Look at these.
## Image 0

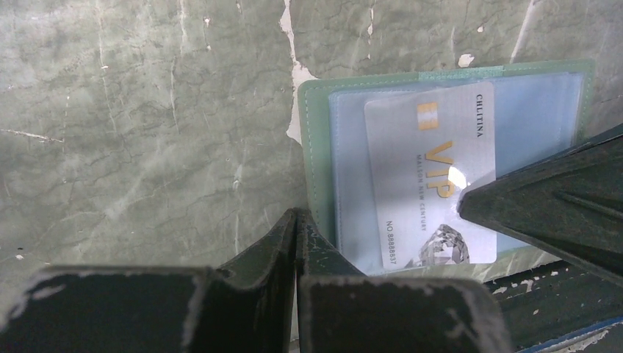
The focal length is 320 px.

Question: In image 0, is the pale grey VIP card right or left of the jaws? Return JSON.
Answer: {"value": "right"}

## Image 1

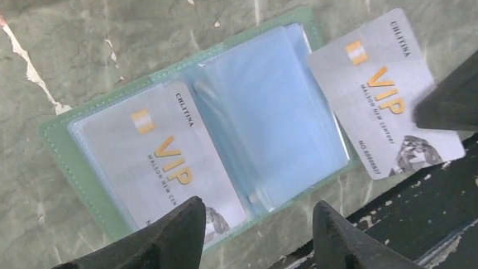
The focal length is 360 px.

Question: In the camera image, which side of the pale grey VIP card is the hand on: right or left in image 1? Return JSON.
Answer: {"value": "left"}

